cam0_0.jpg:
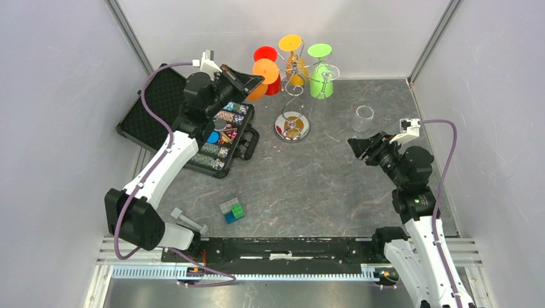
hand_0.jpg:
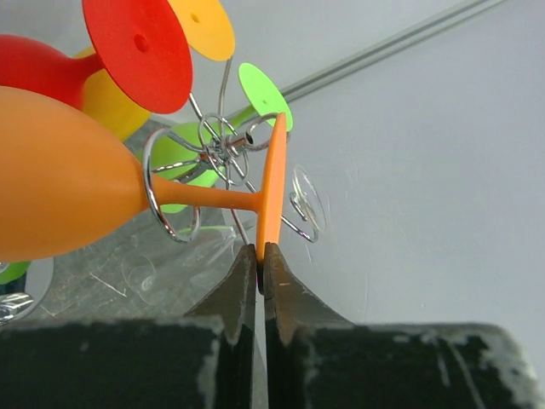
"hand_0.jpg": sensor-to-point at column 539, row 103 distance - 674 mm.
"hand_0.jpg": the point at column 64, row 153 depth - 141 mm.
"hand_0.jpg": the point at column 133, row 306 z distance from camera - 553 mm.
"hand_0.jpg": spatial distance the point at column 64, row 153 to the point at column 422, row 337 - 147 mm.
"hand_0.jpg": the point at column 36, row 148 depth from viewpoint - 136 mm.
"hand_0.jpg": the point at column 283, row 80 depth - 812 mm.
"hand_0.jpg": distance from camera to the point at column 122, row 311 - 531 mm.
